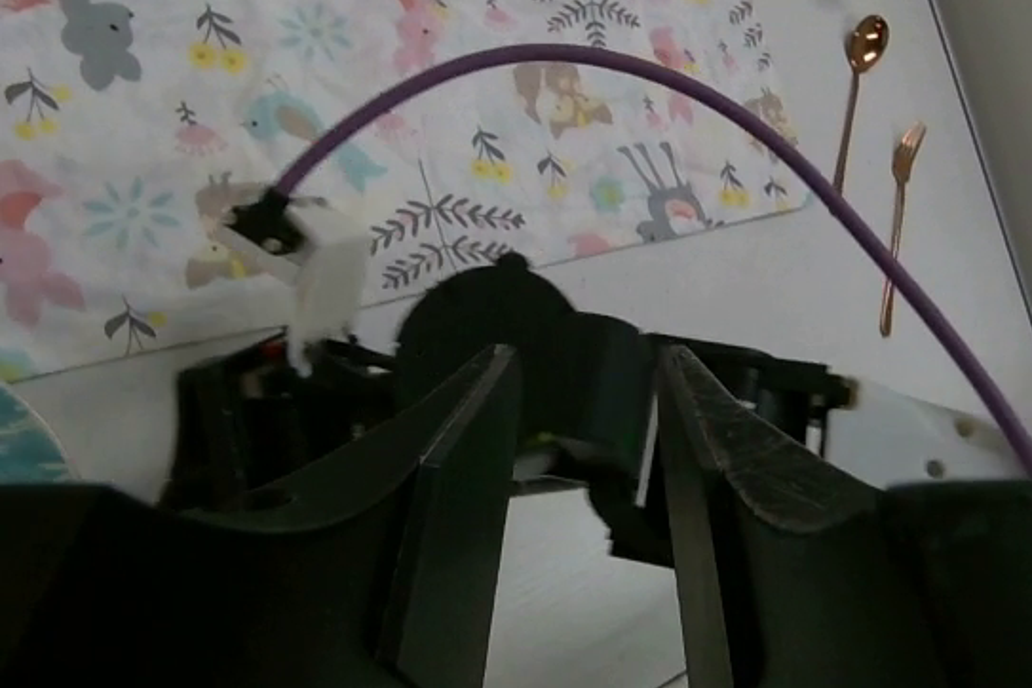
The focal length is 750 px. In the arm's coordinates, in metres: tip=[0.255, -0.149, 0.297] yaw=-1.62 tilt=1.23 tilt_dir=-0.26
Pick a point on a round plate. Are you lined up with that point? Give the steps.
Round plate: pixel (31, 455)
Where the gripper would land if it went straight down: (323, 442)
Offset right in the image: about -0.122 m
Offset up in the image: about -0.009 m
Image right, in the arm's axes = (cos(yaw), sin(yaw)) = (cos(-1.62), sin(-1.62)) = (-0.049, -0.999)
Image up, in the arm's axes = (-sin(yaw), cos(yaw)) = (0.999, -0.049)
Move = offset right * image right + offset up * image up = -0.122 * (-0.049, -0.999) + (-0.009) * (0.999, -0.049) = (-0.003, 0.122) m
Target = tip + move = (0.255, -0.149) + (-0.003, 0.122) = (0.252, -0.027) m
Length of the move = sqrt((-0.003)^2 + 0.122^2) = 0.122 m
Lined up (within 0.02 m)? 0.122 >= 0.02, so no
